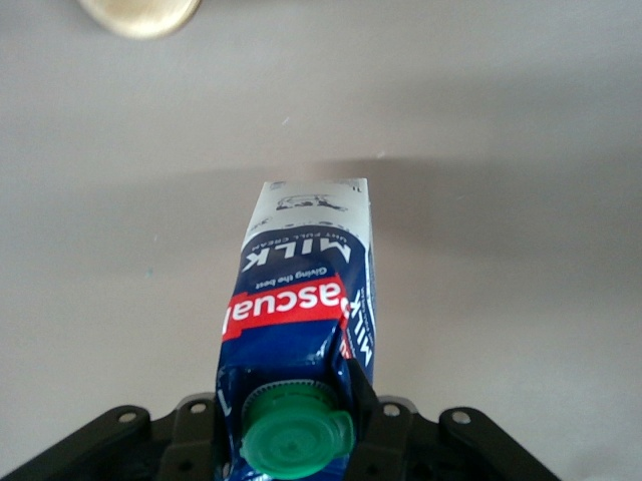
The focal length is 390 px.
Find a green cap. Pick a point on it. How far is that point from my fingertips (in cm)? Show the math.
Where the fingertips would meet: pixel (299, 391), depth ≈ 16.4 cm
Green cap: pixel (295, 433), depth ≈ 11.7 cm
Forward = object depth - fingertip depth = 11.7 - 16.4 = -4.7 cm
Right of the fingertips ≈ 0.2 cm
Down from the fingertips ≈ -0.5 cm
Distance = sqrt(forward^2 + right^2 + down^2) = sqrt((-4.7)^2 + 0.2^2 + (-0.5)^2) = 4.7 cm
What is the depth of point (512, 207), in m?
0.418
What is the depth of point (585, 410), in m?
0.538
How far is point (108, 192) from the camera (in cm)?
43.3
